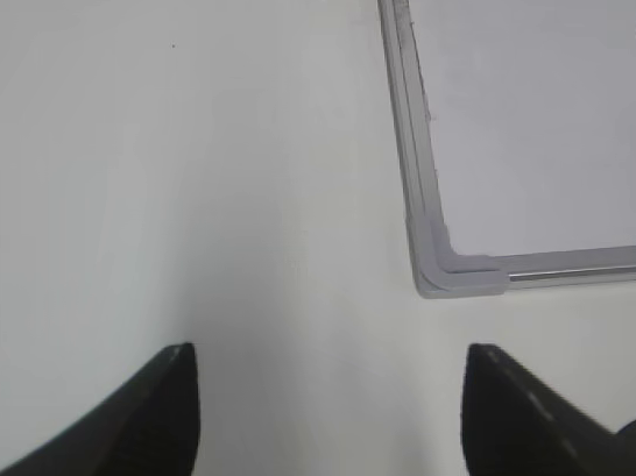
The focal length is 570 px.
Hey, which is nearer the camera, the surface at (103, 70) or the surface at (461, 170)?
surface at (461, 170)
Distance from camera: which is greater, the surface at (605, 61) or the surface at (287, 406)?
surface at (605, 61)
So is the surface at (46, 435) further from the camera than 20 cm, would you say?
yep
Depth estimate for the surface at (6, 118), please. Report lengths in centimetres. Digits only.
40.2
